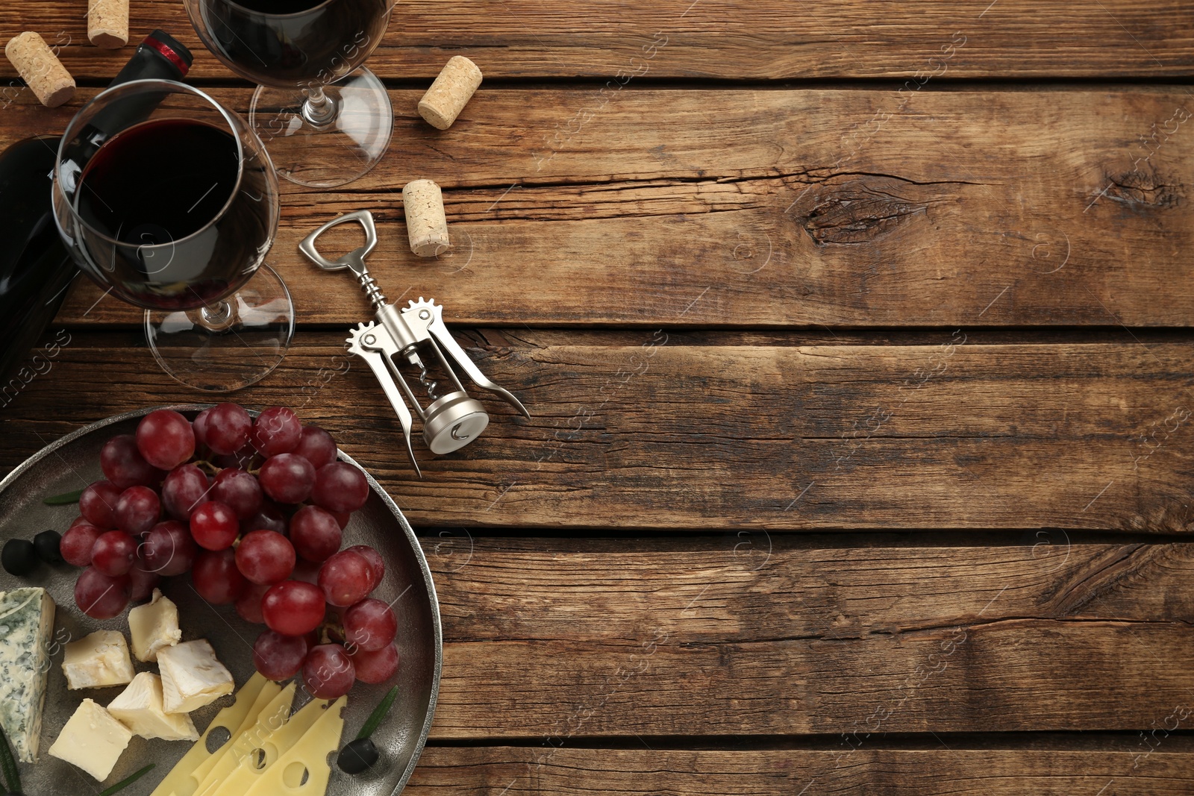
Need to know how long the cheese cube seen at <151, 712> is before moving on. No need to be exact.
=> It's about 45 mm long.
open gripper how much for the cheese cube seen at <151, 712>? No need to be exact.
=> Close to 30 mm.
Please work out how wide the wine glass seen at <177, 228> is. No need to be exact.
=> Something like 102 mm.
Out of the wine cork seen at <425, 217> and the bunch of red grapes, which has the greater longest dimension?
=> The bunch of red grapes, I'd say.
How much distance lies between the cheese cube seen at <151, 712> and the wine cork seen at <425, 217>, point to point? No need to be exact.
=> Roughly 305 mm.
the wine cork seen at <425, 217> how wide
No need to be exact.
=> Looks like 22 mm.
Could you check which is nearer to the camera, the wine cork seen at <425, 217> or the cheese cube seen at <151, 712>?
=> Looks like the cheese cube.
